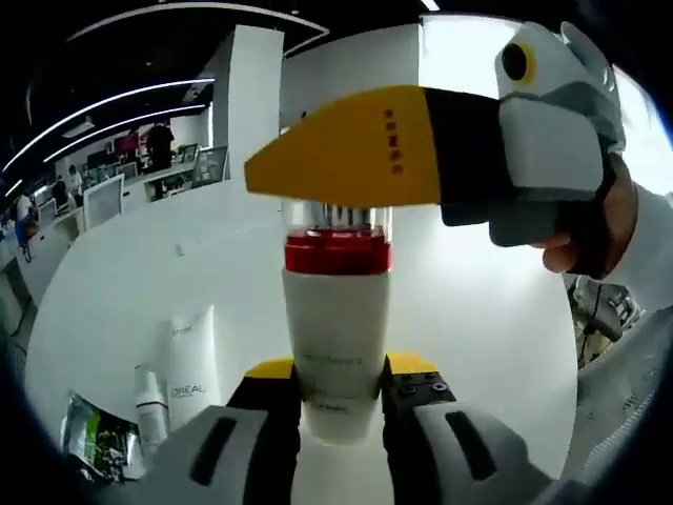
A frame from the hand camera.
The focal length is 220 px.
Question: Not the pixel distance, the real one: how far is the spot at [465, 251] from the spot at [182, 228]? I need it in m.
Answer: 0.590

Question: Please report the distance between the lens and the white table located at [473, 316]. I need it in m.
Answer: 0.221

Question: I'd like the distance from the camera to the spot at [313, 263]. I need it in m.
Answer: 0.065

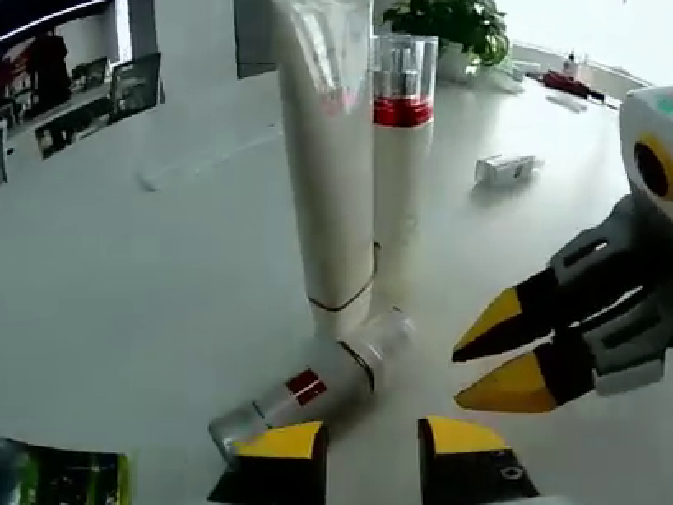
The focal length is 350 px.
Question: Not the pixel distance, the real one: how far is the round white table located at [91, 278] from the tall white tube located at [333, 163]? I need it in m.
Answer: 0.274

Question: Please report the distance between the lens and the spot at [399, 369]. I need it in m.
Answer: 0.192

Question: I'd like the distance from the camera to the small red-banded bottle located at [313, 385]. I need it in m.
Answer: 0.155

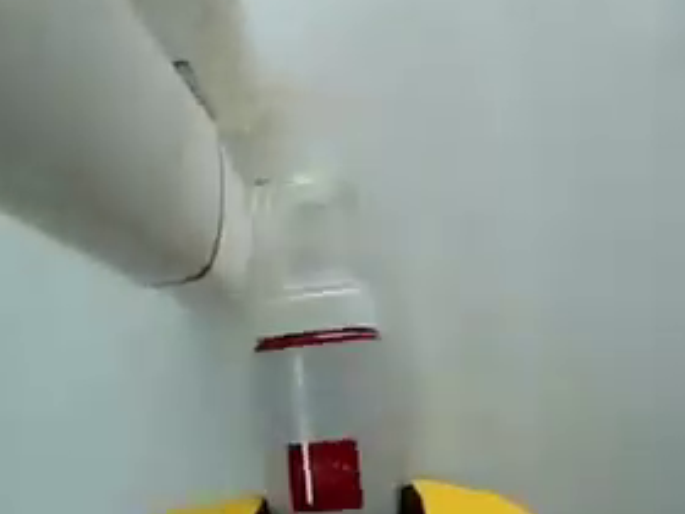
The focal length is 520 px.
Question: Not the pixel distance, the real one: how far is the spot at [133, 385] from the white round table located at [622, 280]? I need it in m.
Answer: 0.145

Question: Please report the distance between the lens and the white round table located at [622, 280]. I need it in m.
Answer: 0.135

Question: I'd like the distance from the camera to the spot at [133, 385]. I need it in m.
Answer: 0.137

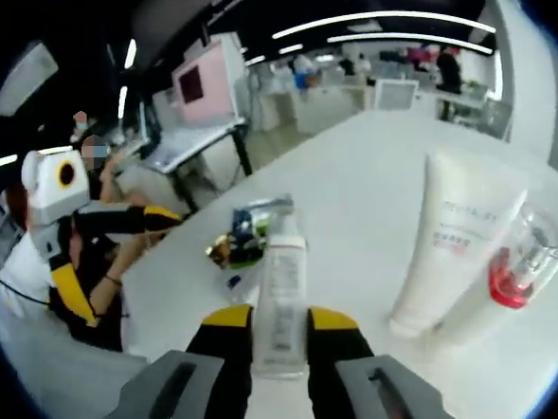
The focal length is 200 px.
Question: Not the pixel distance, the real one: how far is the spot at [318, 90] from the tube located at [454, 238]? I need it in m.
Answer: 2.615

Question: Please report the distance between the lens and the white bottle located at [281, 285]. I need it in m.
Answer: 0.106

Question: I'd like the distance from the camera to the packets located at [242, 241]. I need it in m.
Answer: 0.318

